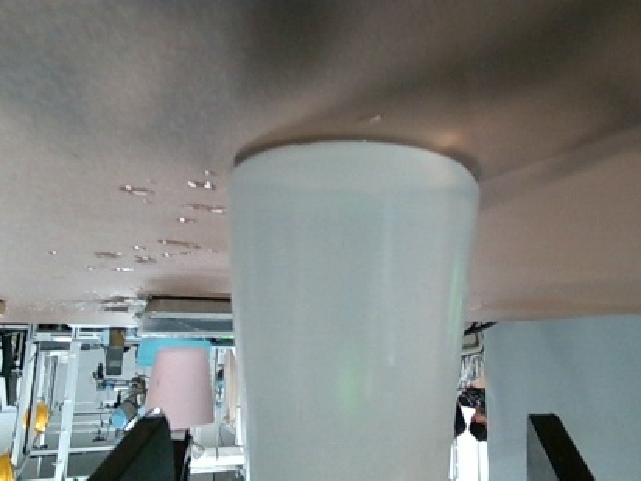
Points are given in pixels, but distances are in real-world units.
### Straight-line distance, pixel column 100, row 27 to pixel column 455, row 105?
2.6 inches

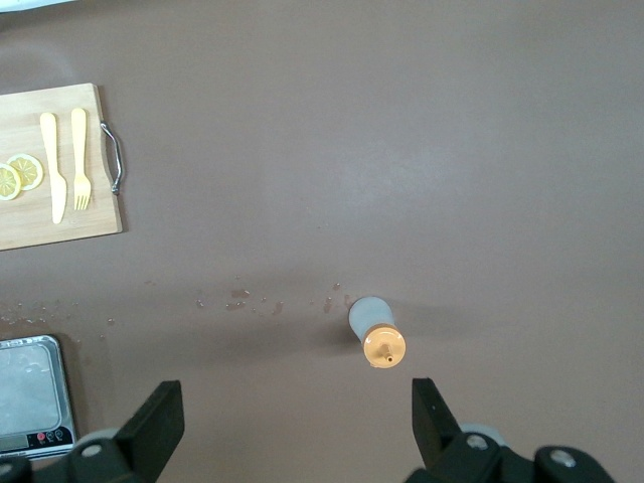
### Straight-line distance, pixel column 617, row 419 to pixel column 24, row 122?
43.0 inches

